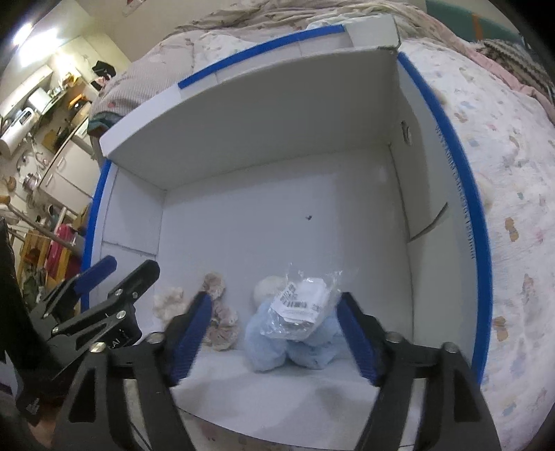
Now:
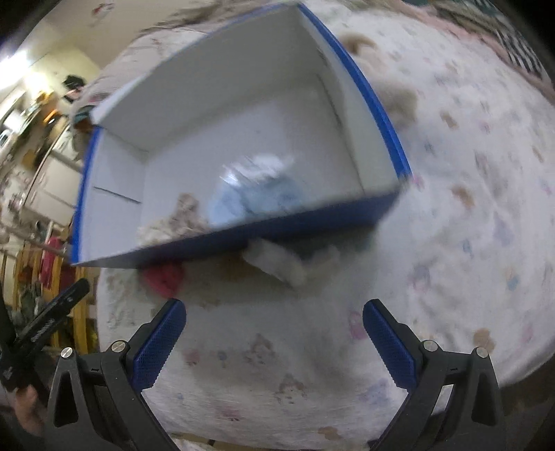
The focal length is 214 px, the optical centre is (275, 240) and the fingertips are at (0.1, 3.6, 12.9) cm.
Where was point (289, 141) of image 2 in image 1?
[342, 243]
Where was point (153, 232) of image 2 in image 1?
[171, 309]
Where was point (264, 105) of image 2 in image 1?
[317, 175]
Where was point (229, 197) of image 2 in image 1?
[270, 334]
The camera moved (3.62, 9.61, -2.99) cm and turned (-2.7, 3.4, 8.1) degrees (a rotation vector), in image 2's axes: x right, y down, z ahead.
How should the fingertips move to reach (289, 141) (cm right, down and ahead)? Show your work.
Match in image 1: (342, 243)
Lens distortion: too large to triangulate
Depth by eye ≈ 22.3 cm
Right of the camera ≈ 1.5 cm
Down from the camera ≈ -11.2 cm
Offset = (right, down, depth) - fingertips = (1.5, -11.2, 22.3) - (0.1, 3.6, 12.9) = (1.4, -14.8, 9.4) cm
Between the fingers? no
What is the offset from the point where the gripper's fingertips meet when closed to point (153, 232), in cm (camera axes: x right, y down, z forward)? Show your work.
Match in image 1: (171, 309)
Lens distortion: too large to triangulate
Depth by eye ≈ 24.5 cm
Right of the camera ≈ -15.9 cm
Down from the camera ≈ -1.1 cm
Offset = (right, down, depth) - fingertips = (-15.9, -1.1, 24.5) - (0.1, 3.6, 12.9) = (-16.0, -4.7, 11.6) cm
Between the fingers? no
